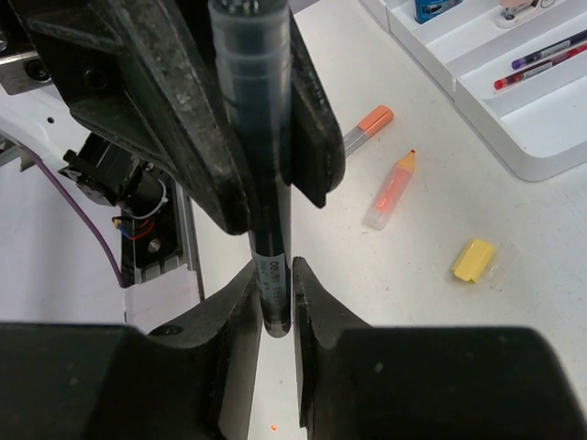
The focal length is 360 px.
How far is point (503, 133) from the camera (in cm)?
34.6
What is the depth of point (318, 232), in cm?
41.4
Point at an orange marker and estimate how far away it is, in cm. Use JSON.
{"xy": [380, 211], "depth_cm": 38.5}
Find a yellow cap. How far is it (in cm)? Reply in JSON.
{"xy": [475, 257], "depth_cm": 32.7}
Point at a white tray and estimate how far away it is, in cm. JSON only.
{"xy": [533, 121], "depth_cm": 38.0}
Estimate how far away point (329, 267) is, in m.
0.390
